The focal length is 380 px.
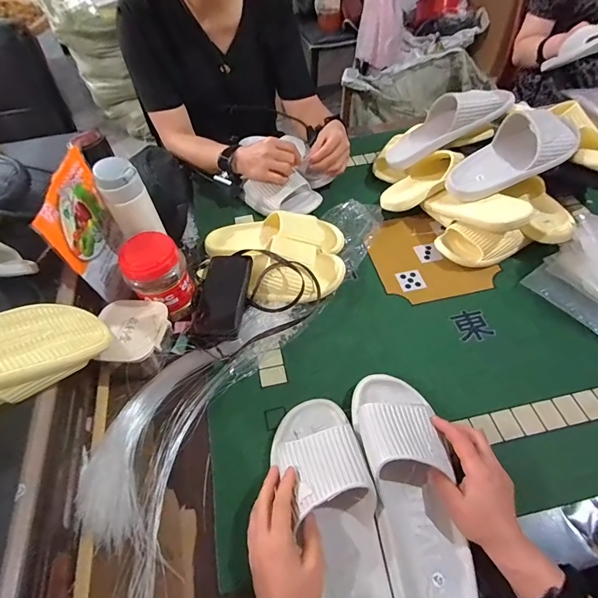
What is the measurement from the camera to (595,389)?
541 millimetres

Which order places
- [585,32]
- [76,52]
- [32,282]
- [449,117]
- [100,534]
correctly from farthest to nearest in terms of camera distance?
[76,52]
[585,32]
[449,117]
[32,282]
[100,534]

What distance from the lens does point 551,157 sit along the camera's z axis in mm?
661

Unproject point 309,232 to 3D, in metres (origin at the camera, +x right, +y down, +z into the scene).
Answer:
(0.021, -0.128, 0.731)

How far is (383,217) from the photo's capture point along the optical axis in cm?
78.1

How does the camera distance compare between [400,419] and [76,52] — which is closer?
[400,419]

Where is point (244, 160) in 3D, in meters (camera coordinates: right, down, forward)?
(-0.112, -0.283, 0.774)

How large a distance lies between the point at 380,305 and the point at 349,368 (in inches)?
5.31

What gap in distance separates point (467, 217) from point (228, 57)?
0.694 meters

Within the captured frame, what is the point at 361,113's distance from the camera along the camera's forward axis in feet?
3.911

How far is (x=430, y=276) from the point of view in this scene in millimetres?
690

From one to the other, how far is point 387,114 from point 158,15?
661 mm

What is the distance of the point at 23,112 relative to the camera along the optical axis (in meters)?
1.056

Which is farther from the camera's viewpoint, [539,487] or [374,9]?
[374,9]

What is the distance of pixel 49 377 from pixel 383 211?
0.636 meters

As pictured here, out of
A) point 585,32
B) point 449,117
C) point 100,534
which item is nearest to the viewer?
point 100,534

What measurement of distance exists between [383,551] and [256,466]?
179 mm

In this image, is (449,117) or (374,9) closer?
(449,117)

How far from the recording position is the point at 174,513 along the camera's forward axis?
1.550 ft

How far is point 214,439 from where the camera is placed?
52.3 centimetres

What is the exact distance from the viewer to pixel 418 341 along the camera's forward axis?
613 mm

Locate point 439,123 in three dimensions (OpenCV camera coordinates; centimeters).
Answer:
(28.3, -35.3, 76.4)

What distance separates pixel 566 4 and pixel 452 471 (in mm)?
1467
